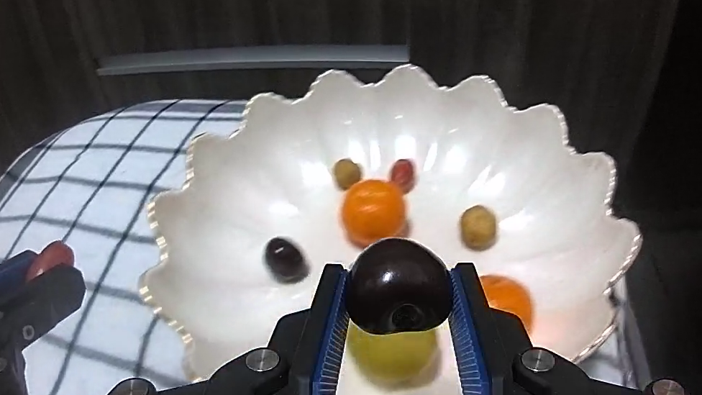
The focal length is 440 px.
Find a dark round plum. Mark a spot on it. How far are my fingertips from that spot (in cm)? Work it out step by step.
Where the fingertips would meet: pixel (401, 279), depth ~ 12.9 cm
Dark round plum: pixel (398, 286), depth ~ 10.7 cm
Forward = object depth - fingertip depth = 10.7 - 12.9 = -2.2 cm
Right of the fingertips ~ -0.1 cm
Down from the fingertips ~ -0.4 cm
Distance = sqrt(forward**2 + right**2 + down**2) = sqrt((-2.2)**2 + (-0.1)**2 + (-0.4)**2) = 2.2 cm
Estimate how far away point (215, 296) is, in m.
0.242
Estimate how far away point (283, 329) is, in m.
0.091
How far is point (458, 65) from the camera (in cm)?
67.7
